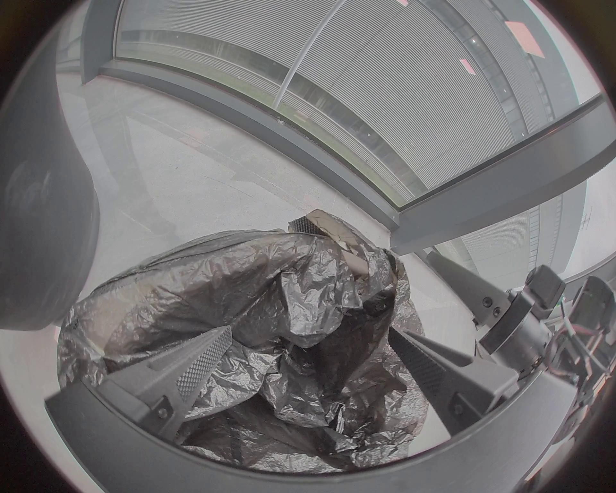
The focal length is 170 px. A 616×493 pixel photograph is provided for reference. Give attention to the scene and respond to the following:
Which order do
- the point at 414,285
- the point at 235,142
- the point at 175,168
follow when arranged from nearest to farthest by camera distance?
the point at 175,168, the point at 235,142, the point at 414,285

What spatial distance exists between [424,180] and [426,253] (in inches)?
13.47

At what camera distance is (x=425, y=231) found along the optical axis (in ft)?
1.391

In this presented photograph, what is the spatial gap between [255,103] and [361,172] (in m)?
0.376

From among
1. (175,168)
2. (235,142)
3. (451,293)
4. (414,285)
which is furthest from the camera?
(451,293)

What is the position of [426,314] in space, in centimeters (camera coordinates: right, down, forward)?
(46.7, 26.1, 54.5)

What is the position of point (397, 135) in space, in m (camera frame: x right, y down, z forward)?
(0.239, -0.302, 0.363)

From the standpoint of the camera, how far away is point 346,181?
0.452m

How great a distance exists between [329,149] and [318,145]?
36mm

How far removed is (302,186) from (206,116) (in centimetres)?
31.8

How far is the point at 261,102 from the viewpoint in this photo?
1.154 feet

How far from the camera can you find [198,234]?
0.834 ft

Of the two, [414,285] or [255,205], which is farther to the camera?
[414,285]

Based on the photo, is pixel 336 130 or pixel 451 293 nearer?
pixel 336 130

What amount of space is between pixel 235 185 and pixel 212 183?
4.7 cm

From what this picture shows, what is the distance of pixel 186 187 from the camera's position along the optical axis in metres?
0.260

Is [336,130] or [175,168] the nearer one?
[175,168]

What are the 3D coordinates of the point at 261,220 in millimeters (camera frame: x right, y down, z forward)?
(-92, -55, 321)

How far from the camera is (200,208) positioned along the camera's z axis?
265mm

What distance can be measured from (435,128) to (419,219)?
266 millimetres

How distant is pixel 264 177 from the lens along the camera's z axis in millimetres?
351

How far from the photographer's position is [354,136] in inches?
15.89

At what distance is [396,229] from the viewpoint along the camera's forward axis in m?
0.525
